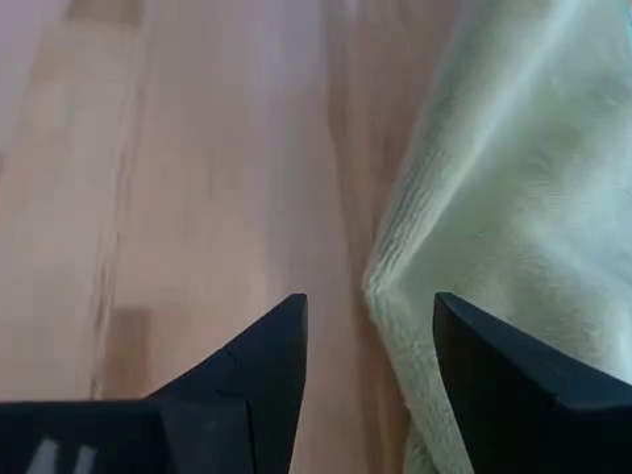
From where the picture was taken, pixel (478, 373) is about 79 millimetres away.
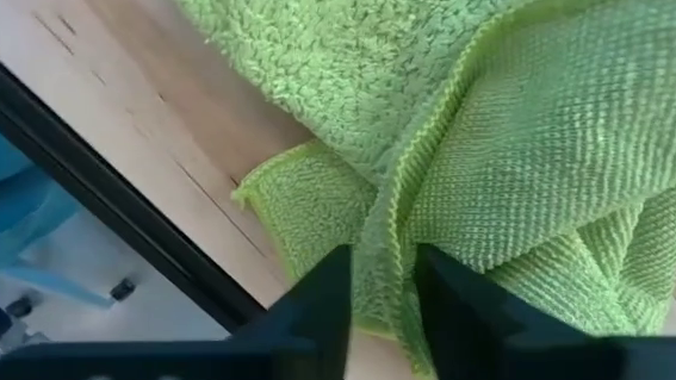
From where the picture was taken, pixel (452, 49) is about 111 millimetres away.
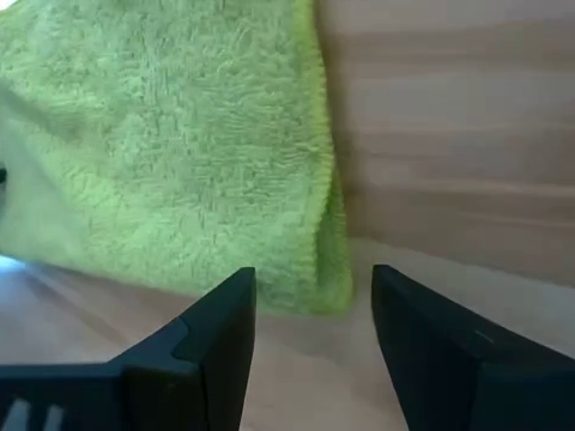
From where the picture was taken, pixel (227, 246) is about 135 millimetres away.
